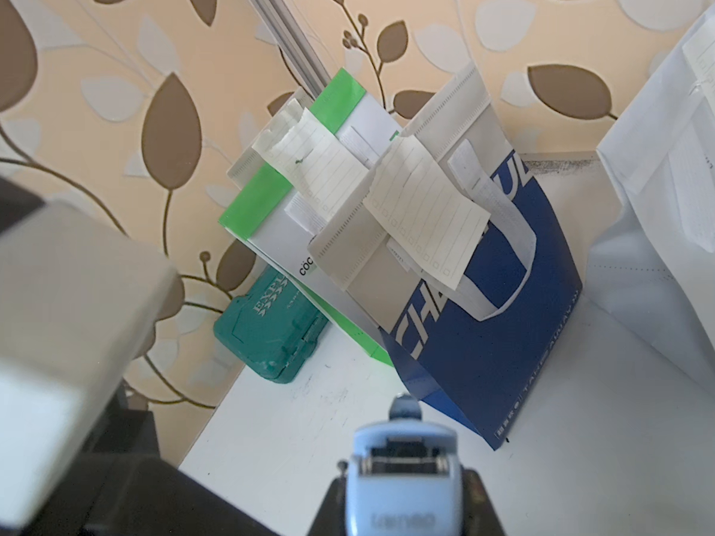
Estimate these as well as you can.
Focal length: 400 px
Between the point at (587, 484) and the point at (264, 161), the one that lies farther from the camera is the point at (264, 161).
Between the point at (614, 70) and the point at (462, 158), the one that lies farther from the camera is the point at (614, 70).
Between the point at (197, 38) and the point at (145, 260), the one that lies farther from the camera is the point at (197, 38).
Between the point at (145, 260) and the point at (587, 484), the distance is 383 mm.
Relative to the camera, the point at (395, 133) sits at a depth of 439 mm.
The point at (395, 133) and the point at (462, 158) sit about 142 mm from each other.
